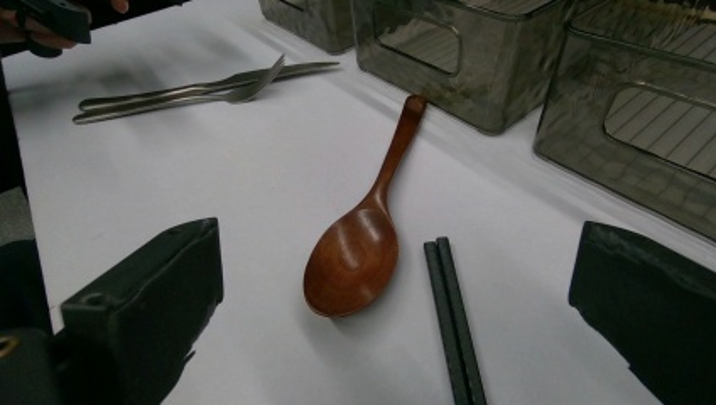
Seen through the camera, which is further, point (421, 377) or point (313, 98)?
point (313, 98)

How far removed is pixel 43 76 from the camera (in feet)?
1.265

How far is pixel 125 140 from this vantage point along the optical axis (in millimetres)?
289

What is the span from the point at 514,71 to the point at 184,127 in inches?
9.55

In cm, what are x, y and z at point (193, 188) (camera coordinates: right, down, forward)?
(-10.8, -0.9, 24.1)

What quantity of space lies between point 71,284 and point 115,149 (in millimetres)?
124

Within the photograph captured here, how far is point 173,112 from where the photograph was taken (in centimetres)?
31.0

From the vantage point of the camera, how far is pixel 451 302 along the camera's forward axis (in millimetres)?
163

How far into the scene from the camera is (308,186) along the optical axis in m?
0.229

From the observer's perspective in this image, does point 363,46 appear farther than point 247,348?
Yes

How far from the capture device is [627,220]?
0.185 metres

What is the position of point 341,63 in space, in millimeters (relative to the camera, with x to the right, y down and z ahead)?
(-14, -127, 335)

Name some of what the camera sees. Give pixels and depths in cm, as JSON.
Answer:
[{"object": "spoon", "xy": [360, 245], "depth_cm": 17.7}]

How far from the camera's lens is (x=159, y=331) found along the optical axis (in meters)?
0.063

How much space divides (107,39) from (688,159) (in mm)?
574

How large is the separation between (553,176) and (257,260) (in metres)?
0.173

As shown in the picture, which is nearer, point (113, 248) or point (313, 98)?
point (113, 248)

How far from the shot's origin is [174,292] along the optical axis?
0.067 meters
